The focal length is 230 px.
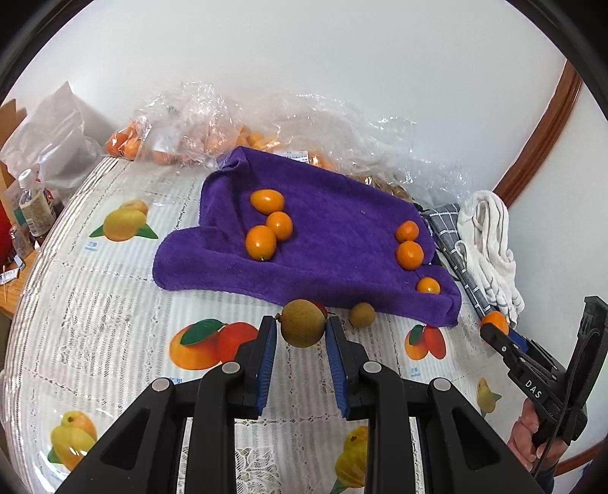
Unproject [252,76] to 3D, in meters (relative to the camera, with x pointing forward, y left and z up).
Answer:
(0.305, 0.083, 0.327)

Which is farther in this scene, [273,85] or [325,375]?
[273,85]

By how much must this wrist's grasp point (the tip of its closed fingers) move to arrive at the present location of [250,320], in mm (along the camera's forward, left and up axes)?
(73, 44, -17)

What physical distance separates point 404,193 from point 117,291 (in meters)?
0.48

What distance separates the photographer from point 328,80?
0.32 metres

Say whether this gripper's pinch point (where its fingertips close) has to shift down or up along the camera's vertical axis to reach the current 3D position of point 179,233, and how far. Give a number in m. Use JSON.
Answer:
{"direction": "up", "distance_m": 0.062}

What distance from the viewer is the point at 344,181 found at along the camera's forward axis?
35.5 cm

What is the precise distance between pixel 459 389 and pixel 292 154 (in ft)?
1.40

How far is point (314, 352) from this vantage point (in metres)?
0.20

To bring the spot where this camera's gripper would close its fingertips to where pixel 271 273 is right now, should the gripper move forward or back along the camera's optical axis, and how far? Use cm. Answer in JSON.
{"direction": "forward", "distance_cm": 6.9}

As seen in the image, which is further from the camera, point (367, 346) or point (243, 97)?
point (243, 97)

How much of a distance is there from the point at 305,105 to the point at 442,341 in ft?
1.38

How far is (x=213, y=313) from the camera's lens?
19.4 cm

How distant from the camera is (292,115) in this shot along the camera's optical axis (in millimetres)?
323

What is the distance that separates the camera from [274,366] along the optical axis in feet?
0.61

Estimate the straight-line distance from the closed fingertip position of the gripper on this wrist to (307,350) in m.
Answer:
0.09

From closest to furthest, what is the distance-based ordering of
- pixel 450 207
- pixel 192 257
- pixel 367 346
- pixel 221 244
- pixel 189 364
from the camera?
pixel 189 364
pixel 192 257
pixel 221 244
pixel 367 346
pixel 450 207

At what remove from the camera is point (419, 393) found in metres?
0.07

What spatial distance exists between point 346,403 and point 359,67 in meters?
0.47

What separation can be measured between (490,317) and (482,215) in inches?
12.65

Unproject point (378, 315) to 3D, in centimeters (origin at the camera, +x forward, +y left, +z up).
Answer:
(25.6, -9.1, -6.1)

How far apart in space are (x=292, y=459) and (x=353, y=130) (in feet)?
1.51

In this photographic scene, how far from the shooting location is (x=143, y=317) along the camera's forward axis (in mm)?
165

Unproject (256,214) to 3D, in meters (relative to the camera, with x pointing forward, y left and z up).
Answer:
(0.277, 0.053, 0.059)

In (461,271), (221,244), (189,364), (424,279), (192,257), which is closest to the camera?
(189,364)

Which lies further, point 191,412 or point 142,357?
point 142,357

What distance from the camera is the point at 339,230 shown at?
31.6cm
